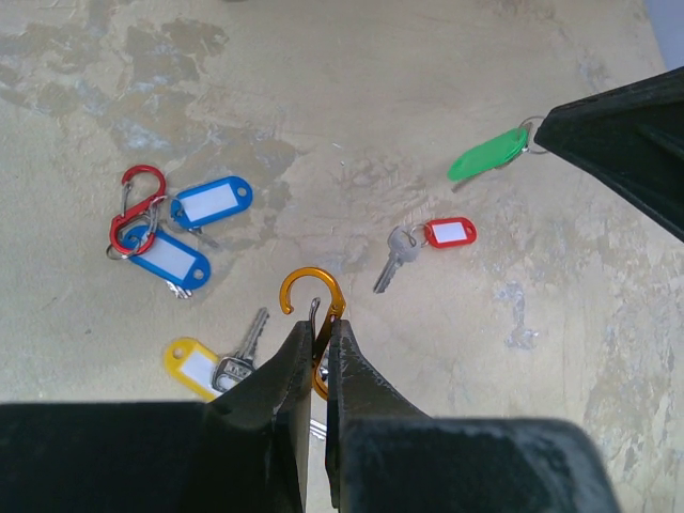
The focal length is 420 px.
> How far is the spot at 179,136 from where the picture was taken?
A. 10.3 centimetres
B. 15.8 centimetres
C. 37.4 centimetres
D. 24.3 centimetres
D
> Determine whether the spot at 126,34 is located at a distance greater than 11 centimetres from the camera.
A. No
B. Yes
B
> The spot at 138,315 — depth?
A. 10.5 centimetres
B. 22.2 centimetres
B
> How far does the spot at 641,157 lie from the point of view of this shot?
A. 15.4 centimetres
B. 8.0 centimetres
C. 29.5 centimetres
A
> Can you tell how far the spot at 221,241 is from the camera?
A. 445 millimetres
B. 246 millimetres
B
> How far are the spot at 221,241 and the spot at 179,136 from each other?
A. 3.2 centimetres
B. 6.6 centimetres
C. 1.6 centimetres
B
